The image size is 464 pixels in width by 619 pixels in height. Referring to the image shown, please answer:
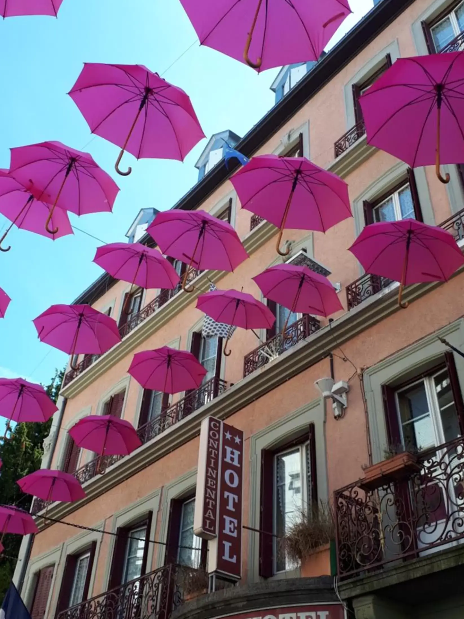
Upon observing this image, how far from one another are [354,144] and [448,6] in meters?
3.17

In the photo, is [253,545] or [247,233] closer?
[253,545]

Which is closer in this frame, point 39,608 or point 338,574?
point 338,574

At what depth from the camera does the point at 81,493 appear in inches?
578

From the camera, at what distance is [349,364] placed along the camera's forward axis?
1042cm

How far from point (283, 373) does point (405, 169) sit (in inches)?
163

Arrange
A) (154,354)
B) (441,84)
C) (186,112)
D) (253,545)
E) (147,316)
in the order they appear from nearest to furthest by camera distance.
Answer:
1. (441,84)
2. (186,112)
3. (253,545)
4. (154,354)
5. (147,316)

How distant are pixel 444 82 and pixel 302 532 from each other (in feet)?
18.5

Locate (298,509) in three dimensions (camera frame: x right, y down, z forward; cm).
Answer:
(96, 285, 969)

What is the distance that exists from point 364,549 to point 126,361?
11.9 m

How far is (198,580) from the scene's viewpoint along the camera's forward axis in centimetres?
1013

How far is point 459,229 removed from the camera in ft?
32.4

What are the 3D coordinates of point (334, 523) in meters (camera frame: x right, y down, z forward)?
(1.30, 2.70, 8.58)

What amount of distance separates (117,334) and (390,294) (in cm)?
547

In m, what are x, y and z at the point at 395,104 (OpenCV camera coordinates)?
(1.89, -2.36, 7.63)

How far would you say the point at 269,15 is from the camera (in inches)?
277

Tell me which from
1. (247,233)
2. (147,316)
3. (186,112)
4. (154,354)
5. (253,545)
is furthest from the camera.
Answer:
(147,316)

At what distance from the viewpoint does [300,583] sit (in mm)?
7775

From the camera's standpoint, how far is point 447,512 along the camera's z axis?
7.58 m

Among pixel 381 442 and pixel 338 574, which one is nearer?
pixel 338 574

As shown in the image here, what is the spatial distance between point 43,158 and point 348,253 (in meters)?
5.35

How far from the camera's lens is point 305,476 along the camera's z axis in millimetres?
10545

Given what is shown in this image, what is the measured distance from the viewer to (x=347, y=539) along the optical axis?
26.3 ft
